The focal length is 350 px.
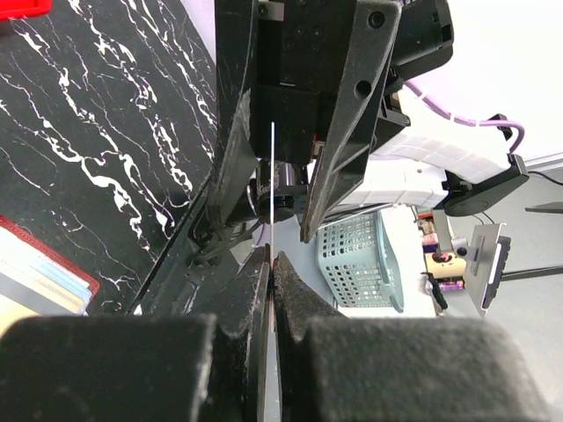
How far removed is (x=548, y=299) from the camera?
226.5 centimetres

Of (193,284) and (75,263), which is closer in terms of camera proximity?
(75,263)

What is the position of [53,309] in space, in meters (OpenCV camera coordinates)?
(-0.174, 0.076, 0.267)

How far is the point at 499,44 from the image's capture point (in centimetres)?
60.2

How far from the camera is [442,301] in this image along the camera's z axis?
2558mm

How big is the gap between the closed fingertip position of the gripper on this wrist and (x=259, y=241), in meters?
0.49

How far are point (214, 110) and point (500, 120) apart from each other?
0.43 metres

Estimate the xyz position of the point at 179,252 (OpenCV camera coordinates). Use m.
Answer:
(-0.121, 0.049, 0.433)

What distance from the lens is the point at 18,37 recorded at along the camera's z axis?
1.001 ft

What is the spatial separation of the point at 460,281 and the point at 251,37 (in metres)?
3.01

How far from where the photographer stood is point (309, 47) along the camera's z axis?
0.18 metres

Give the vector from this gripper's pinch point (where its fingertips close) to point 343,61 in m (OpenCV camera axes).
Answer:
(0.037, -0.098, 0.029)

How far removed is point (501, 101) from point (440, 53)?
547mm

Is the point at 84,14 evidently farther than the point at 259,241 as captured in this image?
No

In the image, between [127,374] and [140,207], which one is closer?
[127,374]

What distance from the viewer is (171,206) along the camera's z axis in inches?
17.22

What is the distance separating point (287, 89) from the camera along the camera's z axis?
0.638ft

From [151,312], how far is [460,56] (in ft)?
2.21

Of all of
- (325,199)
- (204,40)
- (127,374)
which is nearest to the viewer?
(127,374)

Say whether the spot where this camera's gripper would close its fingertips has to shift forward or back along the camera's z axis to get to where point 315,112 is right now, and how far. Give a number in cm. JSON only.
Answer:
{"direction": "forward", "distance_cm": 4.7}

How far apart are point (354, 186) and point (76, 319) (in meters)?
0.19

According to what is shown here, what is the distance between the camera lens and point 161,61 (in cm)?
48.8

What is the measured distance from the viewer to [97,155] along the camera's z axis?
353mm

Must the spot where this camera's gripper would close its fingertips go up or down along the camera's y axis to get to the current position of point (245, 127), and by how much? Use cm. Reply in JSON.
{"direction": "up", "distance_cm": 6.4}

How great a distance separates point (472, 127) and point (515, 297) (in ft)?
8.31

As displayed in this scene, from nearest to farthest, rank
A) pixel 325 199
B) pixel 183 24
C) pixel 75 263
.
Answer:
pixel 325 199
pixel 75 263
pixel 183 24

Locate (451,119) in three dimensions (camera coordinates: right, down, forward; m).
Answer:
(0.195, -0.104, 0.378)
